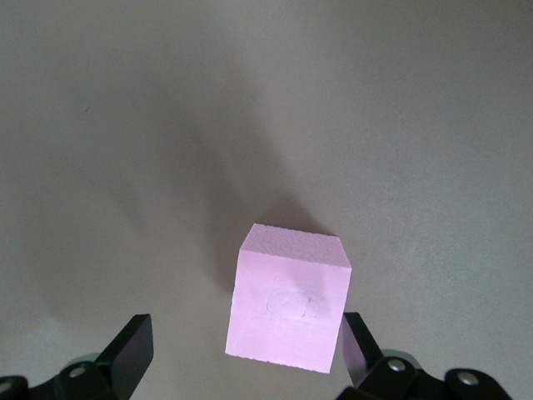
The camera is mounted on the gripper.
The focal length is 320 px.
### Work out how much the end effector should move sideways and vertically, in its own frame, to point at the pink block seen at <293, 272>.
right: 2.4 cm and up: 2.2 cm

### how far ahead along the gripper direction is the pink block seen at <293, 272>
0.5 cm

